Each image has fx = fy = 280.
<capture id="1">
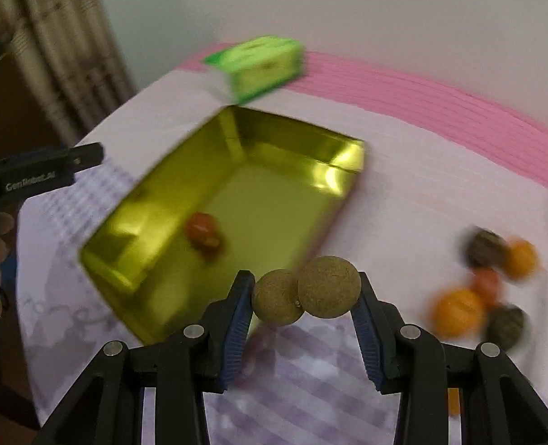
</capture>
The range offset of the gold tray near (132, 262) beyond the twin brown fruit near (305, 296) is 6 inches.
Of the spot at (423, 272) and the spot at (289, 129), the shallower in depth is the spot at (423, 272).
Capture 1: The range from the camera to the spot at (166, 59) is 30 inches.
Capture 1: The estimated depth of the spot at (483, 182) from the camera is 9 inches.
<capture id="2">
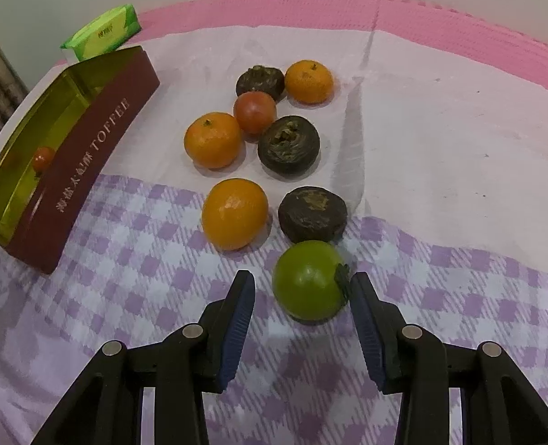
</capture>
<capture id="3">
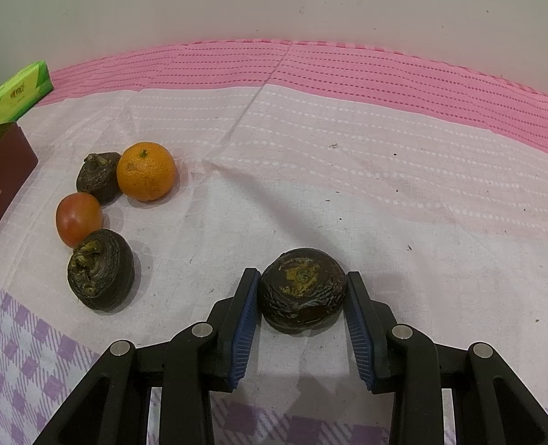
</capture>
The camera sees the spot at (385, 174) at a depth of 7 inches.
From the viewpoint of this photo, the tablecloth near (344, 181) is 6 inches away.
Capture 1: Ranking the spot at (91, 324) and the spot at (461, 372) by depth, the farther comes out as the spot at (91, 324).
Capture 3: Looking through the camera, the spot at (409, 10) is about 10 inches away.
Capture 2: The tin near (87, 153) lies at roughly 8 inches from the camera.
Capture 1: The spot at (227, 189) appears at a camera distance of 11 inches.
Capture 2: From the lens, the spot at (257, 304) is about 6 inches away.
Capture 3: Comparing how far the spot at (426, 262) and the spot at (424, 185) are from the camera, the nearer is the spot at (426, 262).
